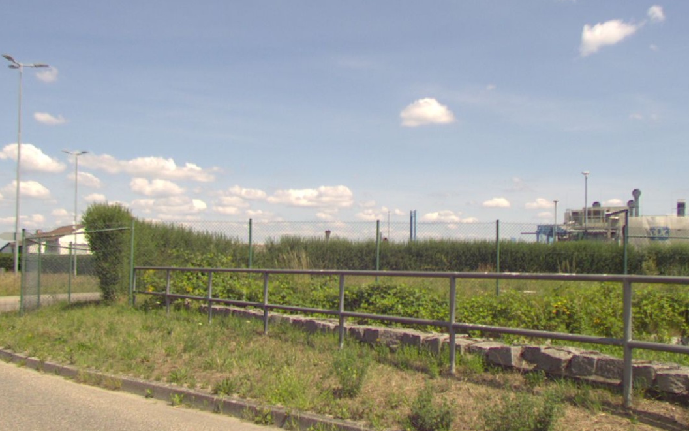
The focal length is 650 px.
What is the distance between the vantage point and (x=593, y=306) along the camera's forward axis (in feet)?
45.2

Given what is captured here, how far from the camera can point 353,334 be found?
334 inches

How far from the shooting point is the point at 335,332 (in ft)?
28.9

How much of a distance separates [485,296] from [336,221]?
372cm

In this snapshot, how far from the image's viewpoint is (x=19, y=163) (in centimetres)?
2926

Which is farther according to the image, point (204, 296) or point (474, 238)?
point (474, 238)

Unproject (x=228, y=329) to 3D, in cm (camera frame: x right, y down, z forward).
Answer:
(-181, 172, 996)

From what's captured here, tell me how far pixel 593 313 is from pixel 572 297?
647 millimetres

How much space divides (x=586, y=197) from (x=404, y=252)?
1015cm

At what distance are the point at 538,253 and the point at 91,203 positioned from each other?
22491 mm

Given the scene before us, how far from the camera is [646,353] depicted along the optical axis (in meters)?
12.5

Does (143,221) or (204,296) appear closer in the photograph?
(204,296)

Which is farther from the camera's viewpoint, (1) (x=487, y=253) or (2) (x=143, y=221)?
(1) (x=487, y=253)

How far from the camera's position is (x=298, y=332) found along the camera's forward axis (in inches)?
362

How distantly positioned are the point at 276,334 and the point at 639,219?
234ft

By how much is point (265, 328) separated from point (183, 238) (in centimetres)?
1502

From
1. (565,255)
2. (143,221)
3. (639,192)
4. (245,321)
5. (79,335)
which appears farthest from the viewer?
(639,192)

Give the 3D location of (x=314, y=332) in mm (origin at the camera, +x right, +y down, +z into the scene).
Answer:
(-420, 1580, 8977)

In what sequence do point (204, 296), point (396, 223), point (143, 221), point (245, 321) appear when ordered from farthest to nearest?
point (143, 221) > point (396, 223) > point (204, 296) > point (245, 321)

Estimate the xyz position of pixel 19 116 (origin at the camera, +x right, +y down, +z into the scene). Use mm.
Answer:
(-14868, -4393, 29393)

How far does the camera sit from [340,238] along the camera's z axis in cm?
3222

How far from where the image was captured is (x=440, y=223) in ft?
49.4

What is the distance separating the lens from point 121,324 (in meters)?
11.6
